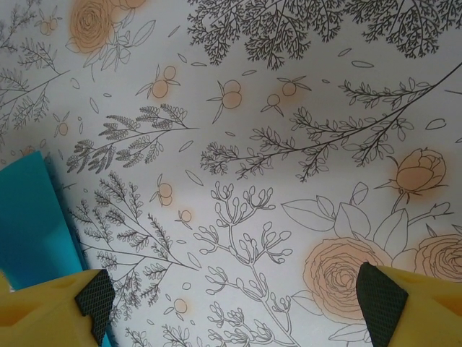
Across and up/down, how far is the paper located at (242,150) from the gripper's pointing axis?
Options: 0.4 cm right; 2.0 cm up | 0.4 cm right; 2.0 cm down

0.4 cm right; 2.0 cm up

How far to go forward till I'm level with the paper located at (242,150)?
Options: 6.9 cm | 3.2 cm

6.9 cm

